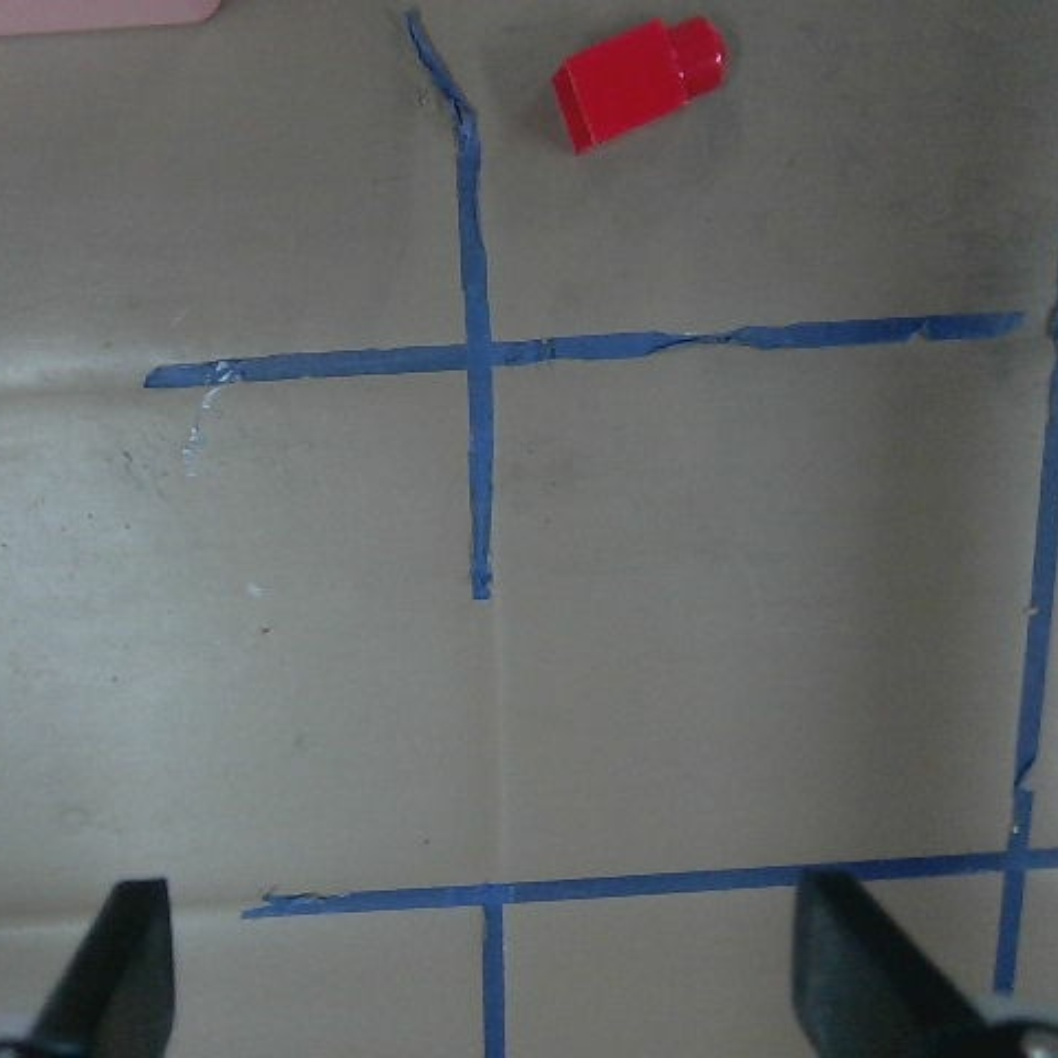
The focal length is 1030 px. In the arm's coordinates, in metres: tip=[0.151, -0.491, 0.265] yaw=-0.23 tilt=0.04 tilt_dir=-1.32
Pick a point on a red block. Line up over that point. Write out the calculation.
Red block: pixel (649, 71)
Where the gripper would land: (418, 570)
Offset right in the picture ≈ 0.084 m
Offset up in the picture ≈ 0.185 m
Picture right, in the arm's axes = (cos(yaw), sin(yaw)) = (cos(-0.23), sin(-0.23)) = (0.974, -0.228)
Picture up, in the arm's axes = (-sin(yaw), cos(yaw)) = (0.228, 0.974)
Move = offset right · picture right + offset up · picture up = 0.084 · (0.974, -0.228) + 0.185 · (0.228, 0.974) = (0.124, 0.161) m
Goal = tip + move = (0.151, -0.491) + (0.124, 0.161) = (0.275, -0.330) m
Length of the move = √(0.124² + 0.161²) = 0.203 m
Lined up before moving (within 0.02 m)? 0.203 ≥ 0.02, so no
